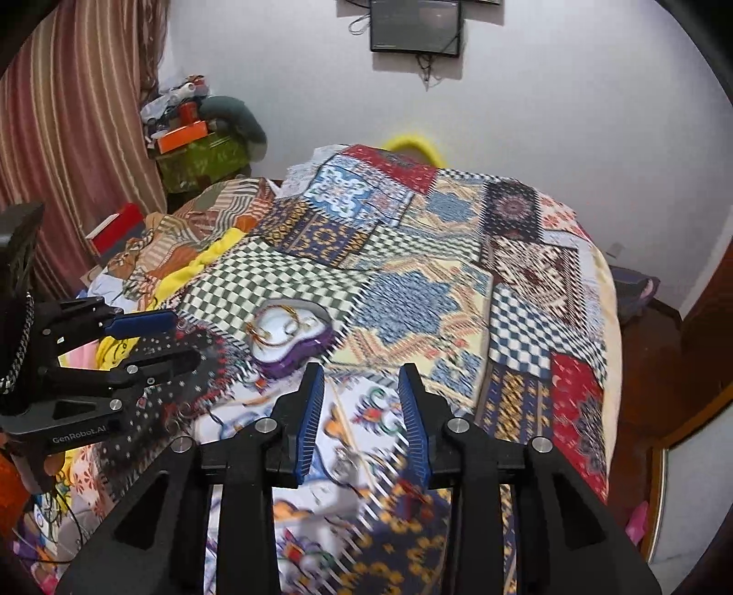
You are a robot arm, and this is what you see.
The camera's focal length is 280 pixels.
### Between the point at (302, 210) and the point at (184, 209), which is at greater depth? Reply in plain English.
The point at (184, 209), it's more distant.

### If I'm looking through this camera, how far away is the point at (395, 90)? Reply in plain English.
Roughly 1042 mm from the viewpoint.

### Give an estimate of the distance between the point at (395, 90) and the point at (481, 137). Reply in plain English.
That's roughly 453 mm.

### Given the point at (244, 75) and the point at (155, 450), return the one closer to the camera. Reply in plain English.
The nearer one is the point at (155, 450).

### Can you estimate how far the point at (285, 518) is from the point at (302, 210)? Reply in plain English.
Approximately 499 mm.

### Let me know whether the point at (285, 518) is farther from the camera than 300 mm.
no

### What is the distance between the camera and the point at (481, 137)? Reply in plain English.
Depth: 1050 mm.

